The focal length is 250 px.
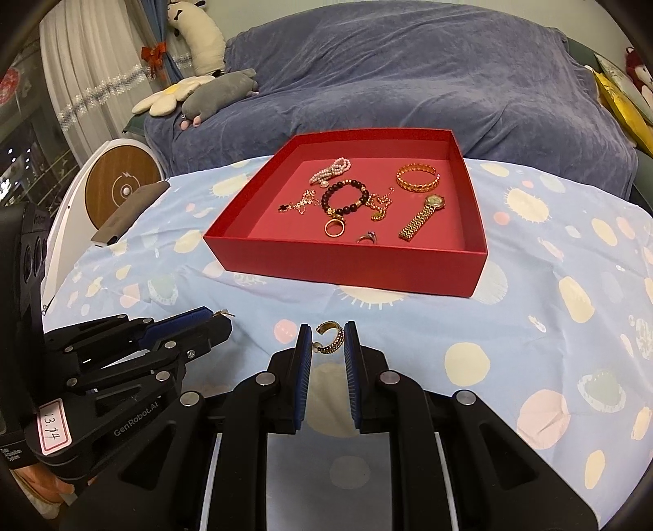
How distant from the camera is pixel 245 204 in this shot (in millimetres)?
274

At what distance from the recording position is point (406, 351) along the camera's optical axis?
16.3cm

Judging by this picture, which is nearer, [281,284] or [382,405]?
[382,405]

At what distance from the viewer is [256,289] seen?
222 millimetres

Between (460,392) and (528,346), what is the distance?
0.439 feet

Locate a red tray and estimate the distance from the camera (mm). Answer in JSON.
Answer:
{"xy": [347, 268], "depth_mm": 189}

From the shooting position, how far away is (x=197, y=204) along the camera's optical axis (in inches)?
14.60

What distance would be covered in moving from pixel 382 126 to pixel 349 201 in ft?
1.812

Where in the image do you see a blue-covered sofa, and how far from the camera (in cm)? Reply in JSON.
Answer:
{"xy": [408, 82], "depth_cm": 70.6}

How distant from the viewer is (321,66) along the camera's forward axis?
923mm

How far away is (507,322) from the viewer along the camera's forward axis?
15.6 centimetres

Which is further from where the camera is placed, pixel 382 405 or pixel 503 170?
pixel 503 170

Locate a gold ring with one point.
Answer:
[335, 228]

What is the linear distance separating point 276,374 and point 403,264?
0.394 ft

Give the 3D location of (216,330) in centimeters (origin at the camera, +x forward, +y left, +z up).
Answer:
(14.5, 7.0, -4.1)

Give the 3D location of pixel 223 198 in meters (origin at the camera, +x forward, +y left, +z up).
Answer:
(0.360, 0.161, 0.104)

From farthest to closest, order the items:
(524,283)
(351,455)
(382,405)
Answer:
1. (524,283)
2. (351,455)
3. (382,405)

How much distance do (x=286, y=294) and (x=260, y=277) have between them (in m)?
0.040

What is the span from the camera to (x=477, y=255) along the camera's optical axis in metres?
0.141

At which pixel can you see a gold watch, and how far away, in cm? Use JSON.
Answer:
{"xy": [425, 217], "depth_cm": 24.0}

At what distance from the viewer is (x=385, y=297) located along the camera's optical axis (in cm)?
19.2
